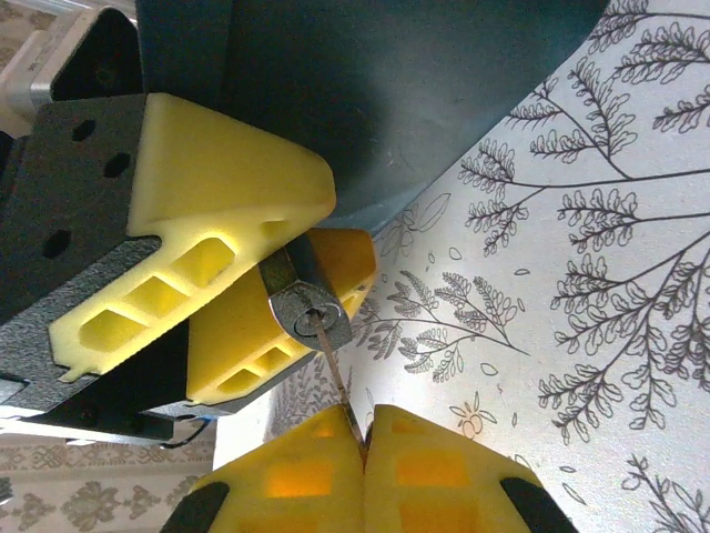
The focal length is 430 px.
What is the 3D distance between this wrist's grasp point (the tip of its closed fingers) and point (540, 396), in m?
0.041

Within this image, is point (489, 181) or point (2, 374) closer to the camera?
point (2, 374)

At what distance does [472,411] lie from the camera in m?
0.119

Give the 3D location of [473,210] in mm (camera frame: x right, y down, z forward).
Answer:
(34, -17, 129)

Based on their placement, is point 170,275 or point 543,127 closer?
point 170,275

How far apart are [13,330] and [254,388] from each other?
68 mm

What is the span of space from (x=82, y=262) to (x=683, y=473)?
104 millimetres

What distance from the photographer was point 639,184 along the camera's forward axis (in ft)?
0.268

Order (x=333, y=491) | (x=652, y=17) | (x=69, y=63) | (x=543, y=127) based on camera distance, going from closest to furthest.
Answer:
(x=333, y=491) → (x=652, y=17) → (x=543, y=127) → (x=69, y=63)

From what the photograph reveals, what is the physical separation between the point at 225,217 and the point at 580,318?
0.243 ft

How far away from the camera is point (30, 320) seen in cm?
7.2

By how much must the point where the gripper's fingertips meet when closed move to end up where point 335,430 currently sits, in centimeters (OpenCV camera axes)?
(-0.5, -0.5, -1.2)

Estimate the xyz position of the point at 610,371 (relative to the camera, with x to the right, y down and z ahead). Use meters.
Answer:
(0.049, 0.020, 0.083)

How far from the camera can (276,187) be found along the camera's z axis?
84 mm

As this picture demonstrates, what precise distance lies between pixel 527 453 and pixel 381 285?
0.093 metres

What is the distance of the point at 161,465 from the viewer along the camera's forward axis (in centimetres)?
65.9

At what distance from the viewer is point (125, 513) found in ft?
2.080

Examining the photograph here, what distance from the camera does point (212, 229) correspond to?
77mm

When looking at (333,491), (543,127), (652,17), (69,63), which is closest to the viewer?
(333,491)

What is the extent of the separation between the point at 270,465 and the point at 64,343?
0.045 meters

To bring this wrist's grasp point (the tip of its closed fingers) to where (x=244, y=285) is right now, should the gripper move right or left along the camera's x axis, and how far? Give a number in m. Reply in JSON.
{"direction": "left", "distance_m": 0.032}

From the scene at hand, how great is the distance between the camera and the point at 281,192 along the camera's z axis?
8.4 cm

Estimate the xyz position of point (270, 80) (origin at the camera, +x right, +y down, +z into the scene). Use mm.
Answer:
(-18, -39, 90)

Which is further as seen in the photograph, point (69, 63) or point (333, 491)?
point (69, 63)

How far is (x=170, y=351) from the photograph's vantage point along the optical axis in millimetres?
119

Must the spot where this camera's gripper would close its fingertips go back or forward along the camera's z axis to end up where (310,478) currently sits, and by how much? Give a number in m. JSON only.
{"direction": "back", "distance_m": 0.022}

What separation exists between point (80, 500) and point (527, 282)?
29.48 inches
